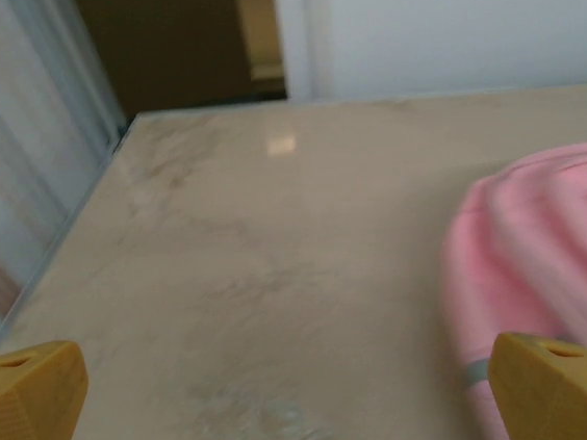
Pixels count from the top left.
Q1. The spot at pixel [14, 80] vs the spot at pixel [169, 285], which is nearer the lens? Format: JSON
A1. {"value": "spot at pixel [169, 285]"}

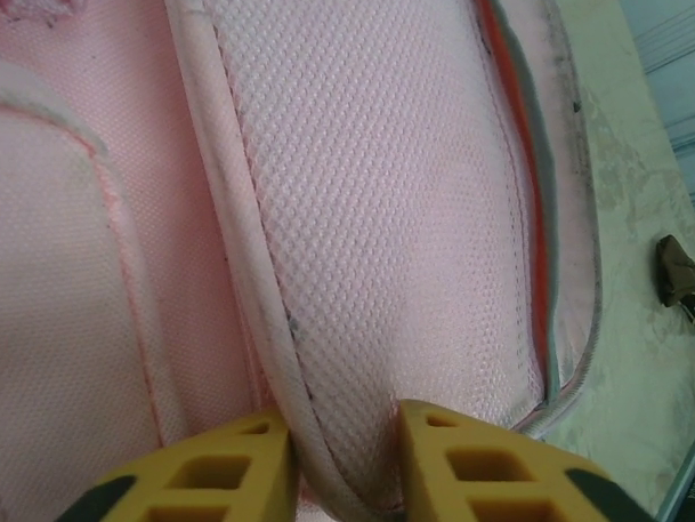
Q2. The spot at pixel [436, 32] vs the spot at pixel [615, 58], which is nearer the lens? Format: JSON
A2. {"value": "spot at pixel [436, 32]"}

